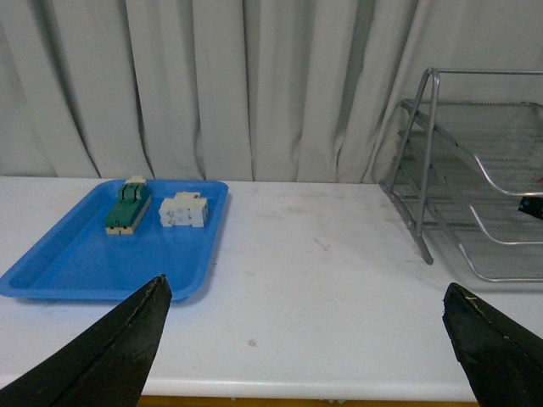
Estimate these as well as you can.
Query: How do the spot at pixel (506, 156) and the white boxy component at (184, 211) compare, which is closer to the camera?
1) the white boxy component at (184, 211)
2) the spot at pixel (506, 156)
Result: 1) the white boxy component at (184, 211)
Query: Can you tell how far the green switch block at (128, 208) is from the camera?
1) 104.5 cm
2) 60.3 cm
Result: 2) 60.3 cm
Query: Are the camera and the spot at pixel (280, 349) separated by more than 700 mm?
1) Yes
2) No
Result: 2) No
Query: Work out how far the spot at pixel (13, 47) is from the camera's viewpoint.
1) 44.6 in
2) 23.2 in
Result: 2) 23.2 in
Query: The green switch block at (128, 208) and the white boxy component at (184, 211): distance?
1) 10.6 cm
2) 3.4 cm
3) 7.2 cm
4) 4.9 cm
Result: 1) 10.6 cm
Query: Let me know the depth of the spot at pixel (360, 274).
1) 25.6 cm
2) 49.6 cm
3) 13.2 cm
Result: 2) 49.6 cm
